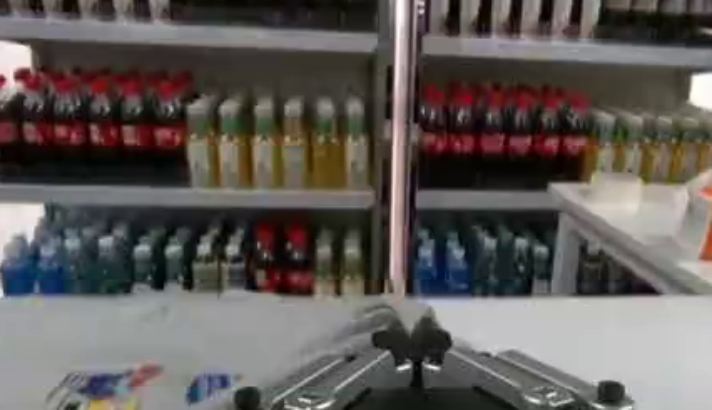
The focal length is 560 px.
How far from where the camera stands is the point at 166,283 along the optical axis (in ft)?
4.526

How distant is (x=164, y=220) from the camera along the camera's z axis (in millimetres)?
1537

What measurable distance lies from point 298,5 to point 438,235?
2.226 feet

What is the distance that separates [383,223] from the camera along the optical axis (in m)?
1.290

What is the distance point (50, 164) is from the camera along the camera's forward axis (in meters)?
1.320

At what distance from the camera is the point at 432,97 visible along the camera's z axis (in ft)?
4.334

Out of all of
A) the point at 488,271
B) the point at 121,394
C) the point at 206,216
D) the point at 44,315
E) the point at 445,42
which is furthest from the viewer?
the point at 206,216

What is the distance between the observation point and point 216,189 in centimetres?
130.0

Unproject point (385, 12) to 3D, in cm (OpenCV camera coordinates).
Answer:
(6.3, -40.2, 117.0)

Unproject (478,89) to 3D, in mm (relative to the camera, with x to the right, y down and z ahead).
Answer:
(307, -286, 1367)

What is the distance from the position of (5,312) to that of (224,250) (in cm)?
82.3

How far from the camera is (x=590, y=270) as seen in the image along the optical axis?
55.08 inches

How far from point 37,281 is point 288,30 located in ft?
2.713

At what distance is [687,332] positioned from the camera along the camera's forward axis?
0.527m

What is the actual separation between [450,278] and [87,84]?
3.195 feet

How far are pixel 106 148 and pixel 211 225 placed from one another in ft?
1.110

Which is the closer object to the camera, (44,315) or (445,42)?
(44,315)

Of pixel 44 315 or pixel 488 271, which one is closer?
pixel 44 315

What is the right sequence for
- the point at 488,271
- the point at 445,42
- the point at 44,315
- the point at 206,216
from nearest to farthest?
the point at 44,315
the point at 445,42
the point at 488,271
the point at 206,216

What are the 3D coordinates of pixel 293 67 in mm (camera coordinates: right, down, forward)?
(-173, -385, 1591)

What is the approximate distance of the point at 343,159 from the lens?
1318mm

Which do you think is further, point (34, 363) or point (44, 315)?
point (44, 315)

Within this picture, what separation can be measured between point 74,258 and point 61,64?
1.882ft
